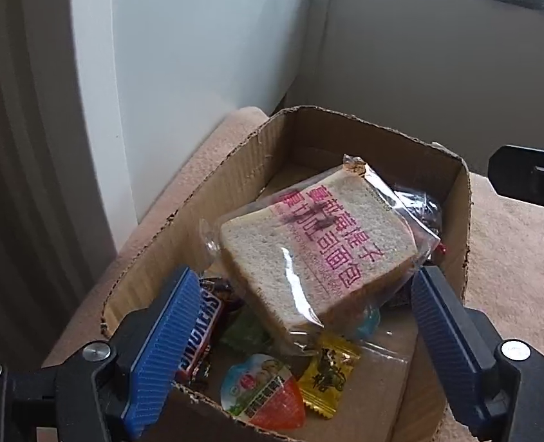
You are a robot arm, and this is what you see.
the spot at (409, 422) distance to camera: 0.187 meters
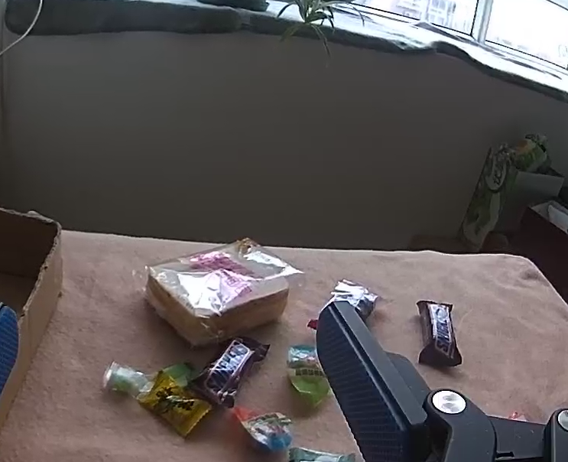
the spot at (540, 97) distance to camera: 1.021 meters
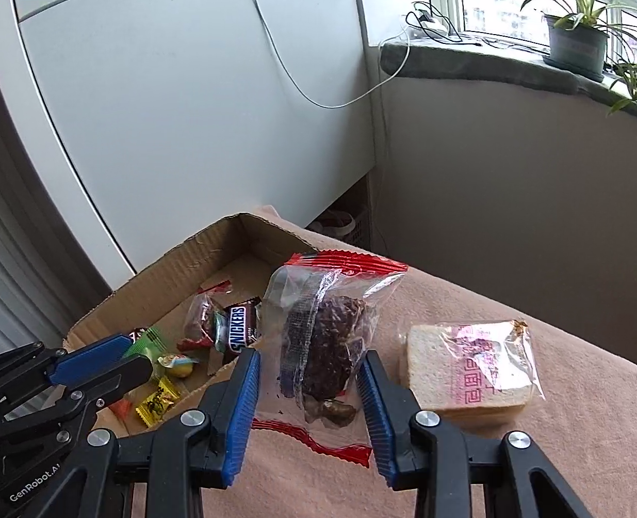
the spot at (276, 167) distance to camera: 0.527 meters
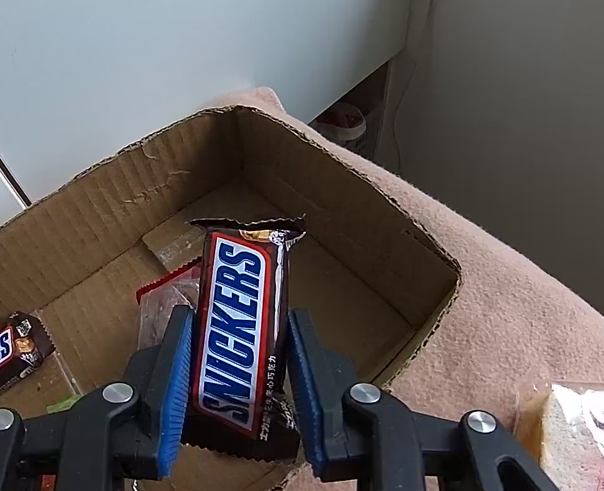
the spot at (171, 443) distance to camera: 0.072 meters
